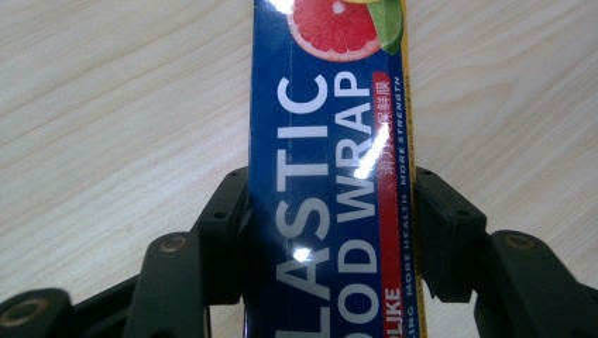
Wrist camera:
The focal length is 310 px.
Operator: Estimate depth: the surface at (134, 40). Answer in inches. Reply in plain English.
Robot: Along the camera's viewing axis, the surface at (134, 40) is 6.3 inches out.
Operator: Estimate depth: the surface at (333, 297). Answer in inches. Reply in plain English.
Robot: Along the camera's viewing axis, the surface at (333, 297) is 3.1 inches out.
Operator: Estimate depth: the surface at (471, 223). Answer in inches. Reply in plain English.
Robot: Along the camera's viewing axis, the surface at (471, 223) is 2.7 inches out.
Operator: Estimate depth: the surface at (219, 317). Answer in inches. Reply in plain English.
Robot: Along the camera's viewing axis, the surface at (219, 317) is 6.0 inches out.
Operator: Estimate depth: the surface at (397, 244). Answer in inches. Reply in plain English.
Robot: Along the camera's viewing axis, the surface at (397, 244) is 3.2 inches out.
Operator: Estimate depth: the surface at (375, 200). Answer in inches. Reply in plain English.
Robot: Along the camera's viewing axis, the surface at (375, 200) is 3.3 inches out.
